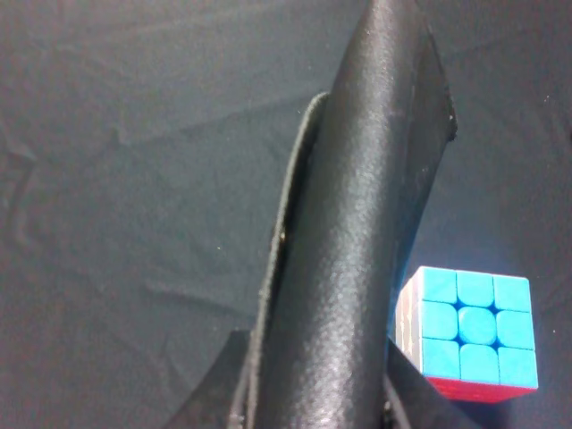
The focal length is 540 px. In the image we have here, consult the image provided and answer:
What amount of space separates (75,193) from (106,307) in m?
0.07

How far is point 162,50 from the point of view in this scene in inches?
14.84

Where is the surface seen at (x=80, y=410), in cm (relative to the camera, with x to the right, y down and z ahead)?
(-10.8, 10.2, 28.7)

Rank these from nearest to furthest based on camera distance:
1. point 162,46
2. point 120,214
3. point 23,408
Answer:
1. point 23,408
2. point 120,214
3. point 162,46

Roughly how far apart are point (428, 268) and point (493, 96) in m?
0.17

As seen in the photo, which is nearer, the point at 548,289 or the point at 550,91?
the point at 548,289

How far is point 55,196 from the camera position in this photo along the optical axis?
1.096 feet

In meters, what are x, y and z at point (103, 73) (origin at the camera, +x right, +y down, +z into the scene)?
(-0.124, -0.095, 0.368)

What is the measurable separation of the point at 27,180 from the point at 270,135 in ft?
0.50

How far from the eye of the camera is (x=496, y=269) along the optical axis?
32.7cm

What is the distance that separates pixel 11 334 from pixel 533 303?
11.64 inches

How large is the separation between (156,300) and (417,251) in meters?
0.16

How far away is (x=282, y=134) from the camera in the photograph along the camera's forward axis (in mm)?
356

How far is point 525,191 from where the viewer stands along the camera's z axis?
34.9 centimetres

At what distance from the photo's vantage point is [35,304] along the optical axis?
30.9 cm

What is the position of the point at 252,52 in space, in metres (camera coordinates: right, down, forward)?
(-0.025, -0.113, 0.380)

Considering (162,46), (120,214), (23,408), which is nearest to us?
(23,408)

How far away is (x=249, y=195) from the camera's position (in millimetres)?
336

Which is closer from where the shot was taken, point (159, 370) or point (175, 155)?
point (159, 370)

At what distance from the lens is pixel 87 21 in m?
0.38

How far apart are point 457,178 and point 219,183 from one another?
15.1 centimetres

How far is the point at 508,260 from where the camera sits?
0.33 meters
